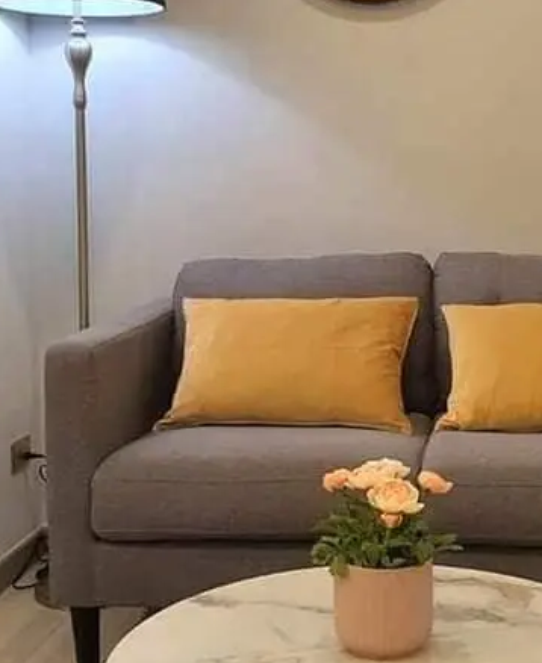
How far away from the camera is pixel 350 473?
1.85 m

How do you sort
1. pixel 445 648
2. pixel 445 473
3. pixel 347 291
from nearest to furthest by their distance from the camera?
pixel 445 648 < pixel 445 473 < pixel 347 291

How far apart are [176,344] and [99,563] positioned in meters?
0.69

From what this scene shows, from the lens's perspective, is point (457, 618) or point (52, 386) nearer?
point (457, 618)

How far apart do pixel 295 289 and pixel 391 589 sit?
1.41 m

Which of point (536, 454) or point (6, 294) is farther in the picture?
point (6, 294)

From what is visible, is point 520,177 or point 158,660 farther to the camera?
point 520,177

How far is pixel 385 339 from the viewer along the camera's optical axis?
9.53ft

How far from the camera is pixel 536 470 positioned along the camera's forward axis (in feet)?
8.02

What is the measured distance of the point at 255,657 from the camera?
1.80 metres

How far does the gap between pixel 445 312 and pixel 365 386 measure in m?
0.31

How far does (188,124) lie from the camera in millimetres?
3437

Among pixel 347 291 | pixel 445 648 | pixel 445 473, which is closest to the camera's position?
pixel 445 648

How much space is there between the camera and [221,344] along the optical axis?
2881mm

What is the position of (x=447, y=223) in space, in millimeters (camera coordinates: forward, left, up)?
(3355, -473, 291)

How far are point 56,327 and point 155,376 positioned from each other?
671mm

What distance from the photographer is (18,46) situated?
11.2 feet

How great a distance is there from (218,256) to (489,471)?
1245 millimetres

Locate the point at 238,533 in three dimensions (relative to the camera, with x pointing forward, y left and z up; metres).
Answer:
(2.54, 0.06, -0.40)

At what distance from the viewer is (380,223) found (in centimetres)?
338

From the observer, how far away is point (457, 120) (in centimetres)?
332

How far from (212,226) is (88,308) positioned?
400mm

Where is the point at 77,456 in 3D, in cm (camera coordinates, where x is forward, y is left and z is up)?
(259, 39, -25)
